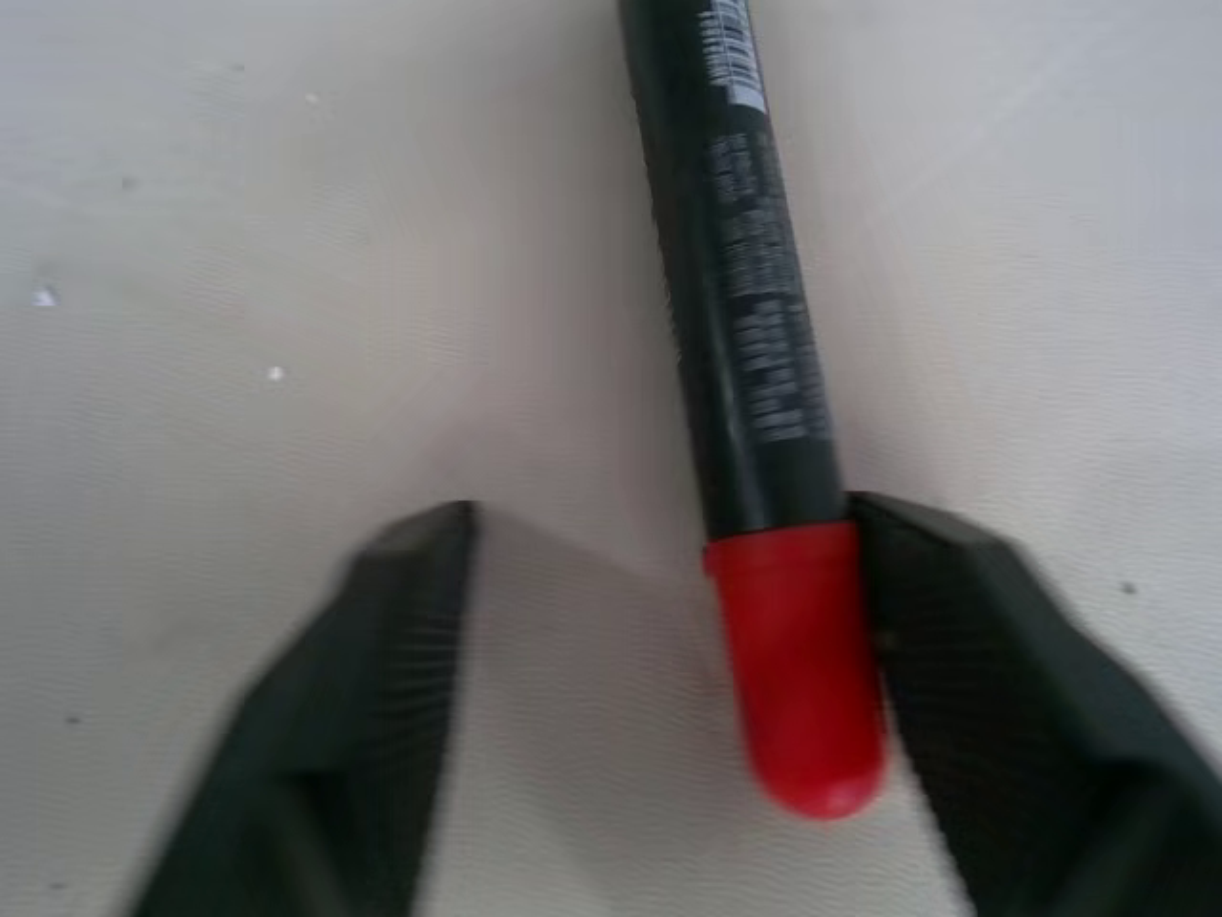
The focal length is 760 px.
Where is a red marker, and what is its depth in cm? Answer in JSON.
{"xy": [760, 411], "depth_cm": 8.8}
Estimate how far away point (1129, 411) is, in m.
0.105
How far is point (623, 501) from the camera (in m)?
0.101
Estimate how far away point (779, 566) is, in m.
0.086
